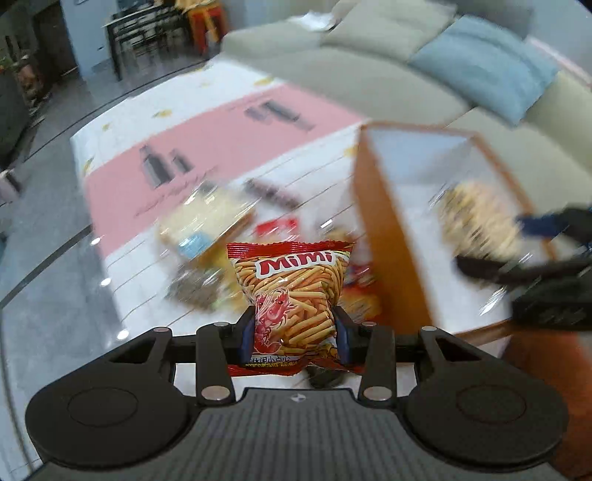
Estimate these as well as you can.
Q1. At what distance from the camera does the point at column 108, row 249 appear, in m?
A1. 0.373 m

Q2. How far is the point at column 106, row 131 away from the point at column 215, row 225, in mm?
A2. 600 mm

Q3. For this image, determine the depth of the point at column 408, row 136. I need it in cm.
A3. 36.1 cm

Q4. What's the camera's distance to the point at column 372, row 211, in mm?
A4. 327 mm

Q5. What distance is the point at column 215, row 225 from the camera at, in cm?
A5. 35.6 cm

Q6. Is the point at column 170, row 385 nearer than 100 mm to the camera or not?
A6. yes

